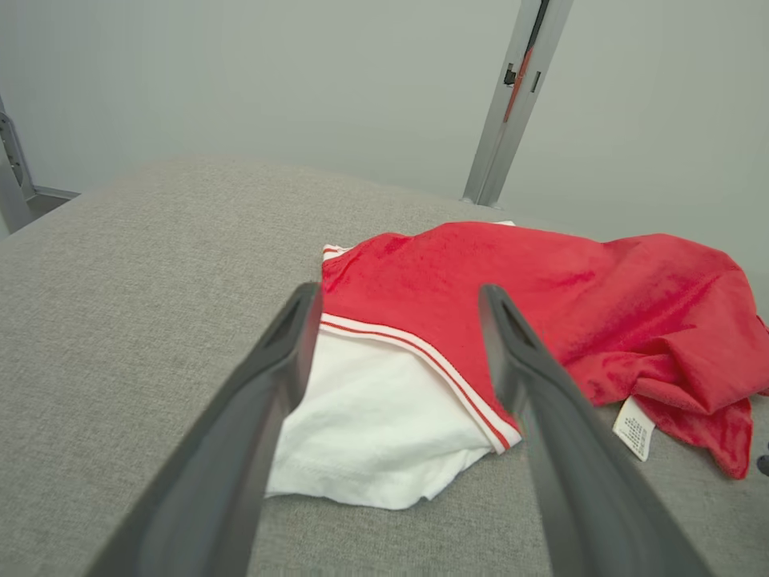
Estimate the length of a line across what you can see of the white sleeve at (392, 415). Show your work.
Real size ≈ 8.4 cm
Opposite edges: (371, 506), (409, 349)
Size in pixels = √((409 - 371)² + (506 - 349)²) = 162 px
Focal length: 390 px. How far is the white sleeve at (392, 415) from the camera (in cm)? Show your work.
Distance = focal length · real size / size in pixels = 390 · 8.4 / 162 = 20.2 cm
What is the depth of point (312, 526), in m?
0.186
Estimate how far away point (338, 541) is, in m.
0.184
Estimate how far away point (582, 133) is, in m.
0.742
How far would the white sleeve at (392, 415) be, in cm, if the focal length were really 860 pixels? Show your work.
Distance = focal length · real size / size in pixels = 860 · 8.4 / 162 = 44.6 cm
